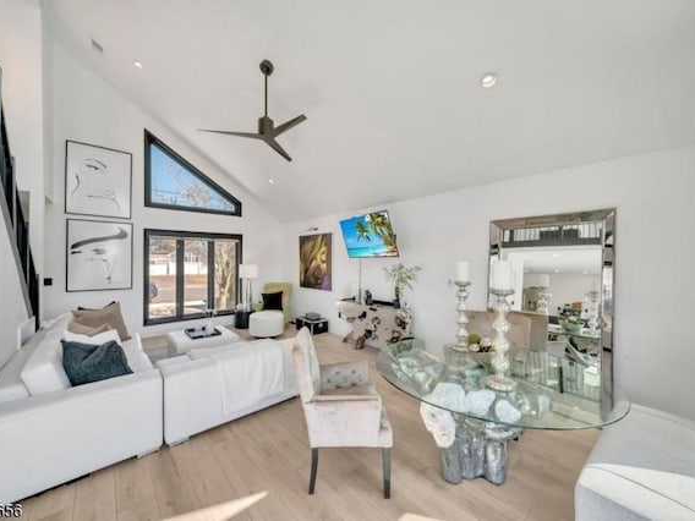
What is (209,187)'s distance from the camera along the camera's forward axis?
6.14 meters

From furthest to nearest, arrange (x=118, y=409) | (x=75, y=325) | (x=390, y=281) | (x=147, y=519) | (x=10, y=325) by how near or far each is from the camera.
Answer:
1. (x=390, y=281)
2. (x=75, y=325)
3. (x=10, y=325)
4. (x=118, y=409)
5. (x=147, y=519)

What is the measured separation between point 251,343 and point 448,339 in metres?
2.59

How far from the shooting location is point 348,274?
5551 mm

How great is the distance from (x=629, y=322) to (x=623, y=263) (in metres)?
0.54

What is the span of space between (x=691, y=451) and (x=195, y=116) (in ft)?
19.6

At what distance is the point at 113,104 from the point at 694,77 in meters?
7.23

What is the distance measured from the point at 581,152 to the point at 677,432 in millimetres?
2328

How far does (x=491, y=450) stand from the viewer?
6.32 ft

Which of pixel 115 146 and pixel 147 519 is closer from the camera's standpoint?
pixel 147 519

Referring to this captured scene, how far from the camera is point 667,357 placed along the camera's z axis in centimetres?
250

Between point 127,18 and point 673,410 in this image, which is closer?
point 673,410

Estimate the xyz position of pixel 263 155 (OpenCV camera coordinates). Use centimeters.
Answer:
(-136, -170, 474)

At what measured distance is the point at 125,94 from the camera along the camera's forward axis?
16.5 feet

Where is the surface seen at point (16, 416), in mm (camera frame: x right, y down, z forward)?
(-1881, 884, 1661)

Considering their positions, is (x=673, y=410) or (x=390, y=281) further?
(x=390, y=281)

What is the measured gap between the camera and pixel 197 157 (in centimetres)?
590

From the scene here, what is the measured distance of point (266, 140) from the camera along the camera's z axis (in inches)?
118

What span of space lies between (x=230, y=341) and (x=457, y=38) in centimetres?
392

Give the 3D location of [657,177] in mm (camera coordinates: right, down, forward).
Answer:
(2674, -715, 2522)

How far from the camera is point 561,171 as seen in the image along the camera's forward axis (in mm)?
3045

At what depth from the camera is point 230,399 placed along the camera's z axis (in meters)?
2.48

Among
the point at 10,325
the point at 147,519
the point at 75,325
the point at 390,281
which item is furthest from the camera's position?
the point at 390,281
